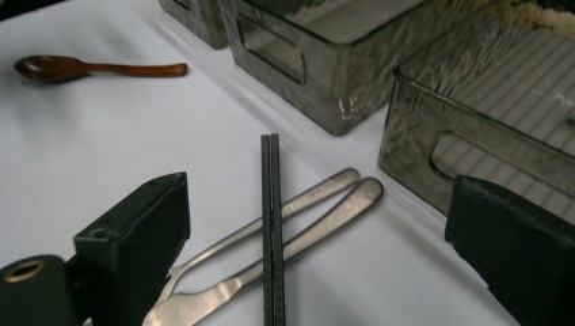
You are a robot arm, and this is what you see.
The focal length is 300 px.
1. What depth does the camera see the point at (163,242) at? Use meters. Number only.
0.076
2. What is the depth value of the point at (520,247)? Use meters. Number only.
0.066
3. Tell me the distance between the camera and the point at (212,218). Use meters. Number only.
0.193
4. Between the point at (212,218) and the point at (520,247), how far is it? Use meters. Number only.
0.164
